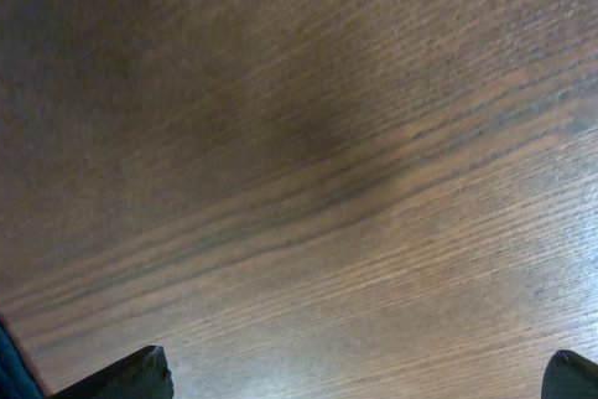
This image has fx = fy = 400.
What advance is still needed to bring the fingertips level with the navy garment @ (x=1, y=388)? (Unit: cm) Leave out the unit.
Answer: 10.7
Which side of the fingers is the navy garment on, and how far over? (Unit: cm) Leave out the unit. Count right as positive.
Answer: -21.9
